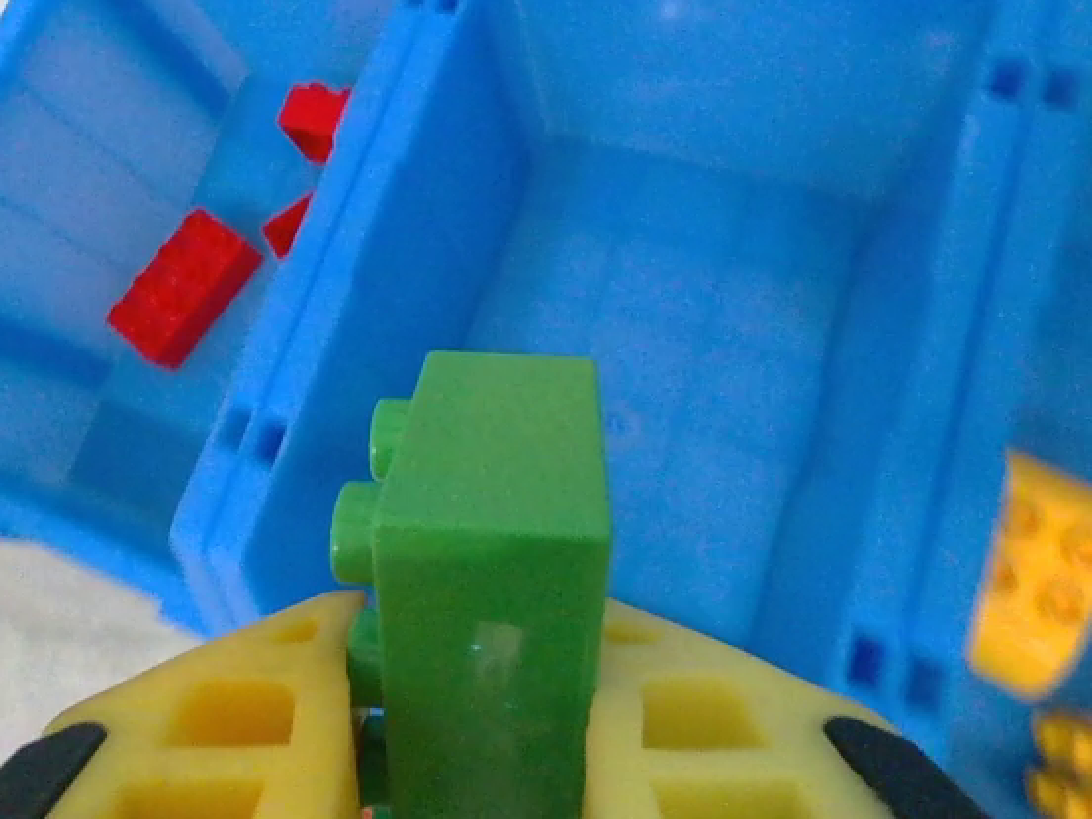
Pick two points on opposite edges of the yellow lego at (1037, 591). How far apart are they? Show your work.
True size ~ 6.2 cm
Edge pixels: (1015, 693), (1064, 474)
Size in pixels = sqrt((1064 - 1015)**2 + (693 - 474)**2) = 224 px
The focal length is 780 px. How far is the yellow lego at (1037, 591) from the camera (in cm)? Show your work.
Distance from the camera = focal length * true size / size in pixels = 780 * 6.2 / 224 = 21.6 cm
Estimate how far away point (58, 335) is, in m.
0.315
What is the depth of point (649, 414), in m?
0.283
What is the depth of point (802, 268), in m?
0.283
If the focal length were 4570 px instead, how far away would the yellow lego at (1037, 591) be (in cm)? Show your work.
Distance from the camera = focal length * true size / size in pixels = 4570 * 6.2 / 224 = 126.5 cm
